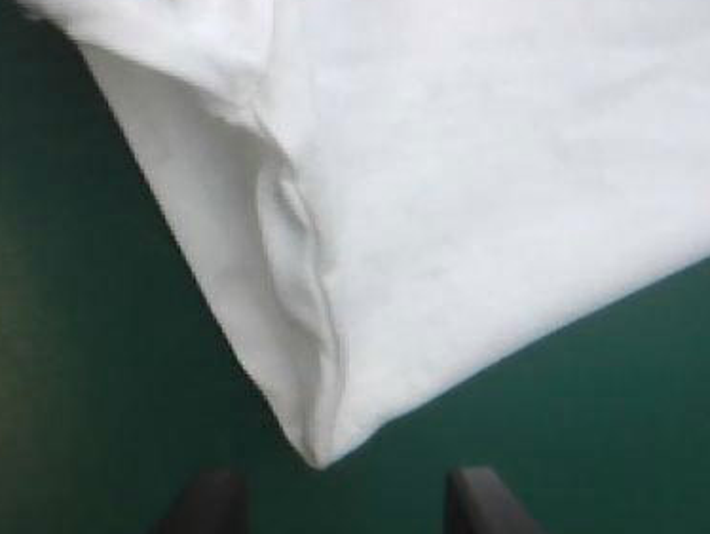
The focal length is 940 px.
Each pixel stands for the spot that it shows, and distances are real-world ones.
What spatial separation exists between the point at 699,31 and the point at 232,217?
100 millimetres

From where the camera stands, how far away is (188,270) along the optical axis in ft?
0.63

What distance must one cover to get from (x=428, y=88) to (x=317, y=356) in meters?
0.06

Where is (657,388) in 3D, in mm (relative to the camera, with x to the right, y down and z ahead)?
(67, 27, 208)

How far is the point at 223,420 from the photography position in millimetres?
202

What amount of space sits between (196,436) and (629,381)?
0.10 m

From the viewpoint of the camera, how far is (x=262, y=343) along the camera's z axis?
19.7 centimetres

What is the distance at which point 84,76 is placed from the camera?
18.1 cm

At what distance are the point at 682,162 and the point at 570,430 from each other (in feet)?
0.20

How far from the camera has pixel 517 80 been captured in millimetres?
187

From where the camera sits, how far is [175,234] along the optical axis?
188 millimetres

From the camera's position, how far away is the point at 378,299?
191 millimetres

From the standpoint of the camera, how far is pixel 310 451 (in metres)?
0.20

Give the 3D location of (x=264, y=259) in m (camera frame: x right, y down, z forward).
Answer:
(-0.018, -0.002, 0.191)

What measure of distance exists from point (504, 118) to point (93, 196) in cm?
8.3

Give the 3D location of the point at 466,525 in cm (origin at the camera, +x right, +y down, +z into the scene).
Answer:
(1.2, 2.8, 10.1)

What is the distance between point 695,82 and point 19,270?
0.14 meters

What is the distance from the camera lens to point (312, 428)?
19.3 cm
